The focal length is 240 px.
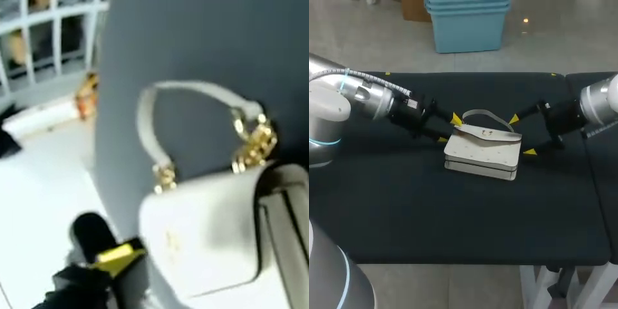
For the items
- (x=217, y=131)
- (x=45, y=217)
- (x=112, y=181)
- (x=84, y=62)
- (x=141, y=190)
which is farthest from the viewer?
(x=84, y=62)

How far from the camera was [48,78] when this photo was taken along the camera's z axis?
3.50 meters

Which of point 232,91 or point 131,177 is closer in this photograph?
point 232,91

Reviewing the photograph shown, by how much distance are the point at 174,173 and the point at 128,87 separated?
14.9 centimetres

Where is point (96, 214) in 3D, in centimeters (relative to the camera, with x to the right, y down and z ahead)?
(-9.8, 9.3, 37.0)

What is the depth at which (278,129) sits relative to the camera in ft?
0.43

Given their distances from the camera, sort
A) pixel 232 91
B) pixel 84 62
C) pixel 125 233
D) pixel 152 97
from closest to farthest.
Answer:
1. pixel 232 91
2. pixel 152 97
3. pixel 125 233
4. pixel 84 62

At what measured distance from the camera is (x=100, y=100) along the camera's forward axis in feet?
1.70

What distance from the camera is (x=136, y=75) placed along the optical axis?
0.30 metres

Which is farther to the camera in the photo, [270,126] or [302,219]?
[270,126]

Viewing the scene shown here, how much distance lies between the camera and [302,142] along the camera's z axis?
0.382ft

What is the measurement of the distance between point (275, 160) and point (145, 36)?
0.20 meters

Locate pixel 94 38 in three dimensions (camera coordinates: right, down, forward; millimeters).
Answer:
(-1007, -1674, 3183)

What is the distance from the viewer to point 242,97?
150 millimetres

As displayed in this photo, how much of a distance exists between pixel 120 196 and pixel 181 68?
1.590 feet

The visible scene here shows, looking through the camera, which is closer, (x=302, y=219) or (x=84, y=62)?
(x=302, y=219)

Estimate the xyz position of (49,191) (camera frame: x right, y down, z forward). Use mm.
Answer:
(-1333, 418, 2736)

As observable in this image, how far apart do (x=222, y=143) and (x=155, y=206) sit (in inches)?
3.35

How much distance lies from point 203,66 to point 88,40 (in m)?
3.55

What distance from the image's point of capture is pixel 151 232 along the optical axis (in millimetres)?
235

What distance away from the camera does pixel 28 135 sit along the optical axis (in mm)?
3042

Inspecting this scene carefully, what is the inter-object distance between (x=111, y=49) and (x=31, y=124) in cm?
321.0

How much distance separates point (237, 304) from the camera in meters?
0.14
